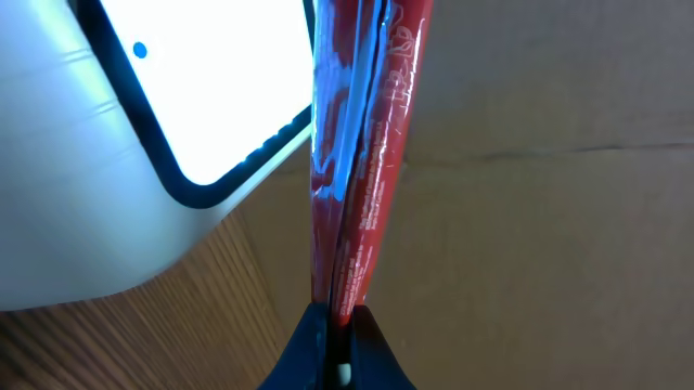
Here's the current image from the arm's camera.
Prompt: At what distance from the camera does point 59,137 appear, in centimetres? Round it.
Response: 6 cm.

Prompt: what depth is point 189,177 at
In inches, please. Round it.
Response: 3 in.

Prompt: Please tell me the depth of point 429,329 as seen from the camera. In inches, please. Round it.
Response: 13 in.

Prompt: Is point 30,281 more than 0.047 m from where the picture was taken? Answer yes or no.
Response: Yes.

